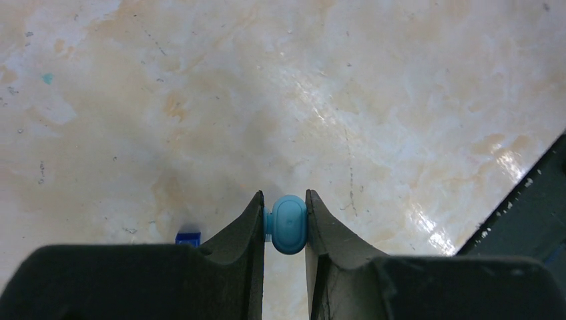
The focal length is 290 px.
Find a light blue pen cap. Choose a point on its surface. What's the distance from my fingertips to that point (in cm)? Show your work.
Where the fingertips would meet: at (287, 197), depth ~ 14.9 cm
Light blue pen cap: at (288, 223), depth ~ 11.2 cm
Ahead = object depth - fingertip depth = 11.2 - 14.9 = -3.7 cm
Right of the fingertips ~ 0.0 cm
Down from the fingertips ~ 0.5 cm
Straight-line distance = sqrt(ahead**2 + right**2 + down**2) = sqrt((-3.7)**2 + 0.0**2 + 0.5**2) = 3.7 cm
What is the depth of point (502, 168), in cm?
21.3
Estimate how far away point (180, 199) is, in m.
0.16
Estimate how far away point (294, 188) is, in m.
0.18
